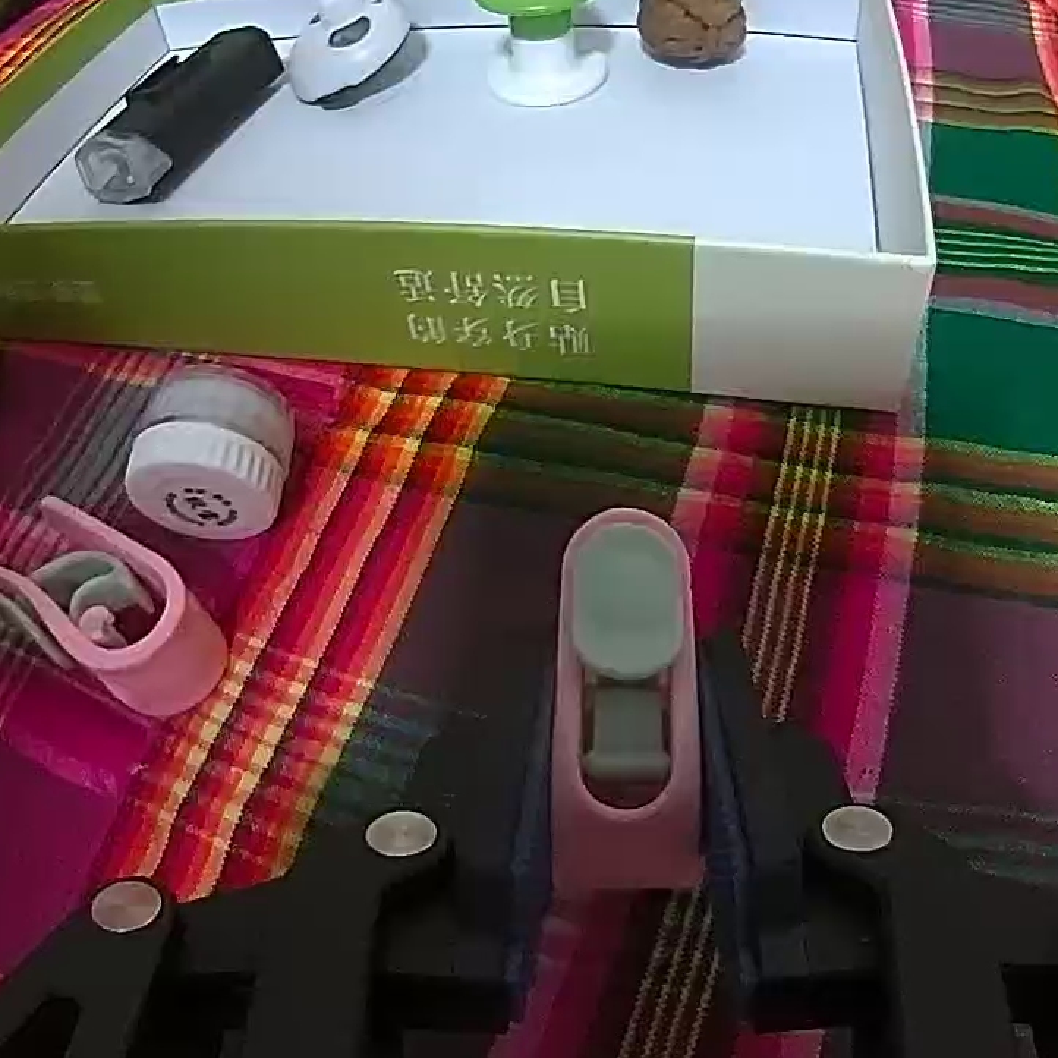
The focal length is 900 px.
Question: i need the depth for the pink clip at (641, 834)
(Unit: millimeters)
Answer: Around 98 mm.

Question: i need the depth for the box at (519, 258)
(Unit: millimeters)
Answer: Around 141 mm.

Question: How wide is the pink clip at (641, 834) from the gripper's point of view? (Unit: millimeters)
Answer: Something like 17 mm.

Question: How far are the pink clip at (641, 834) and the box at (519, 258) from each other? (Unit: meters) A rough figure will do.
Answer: About 0.09 m.

